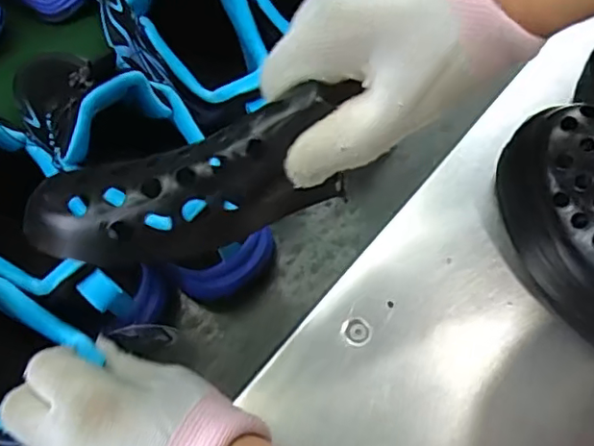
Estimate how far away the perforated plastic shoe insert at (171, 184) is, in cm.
25.0
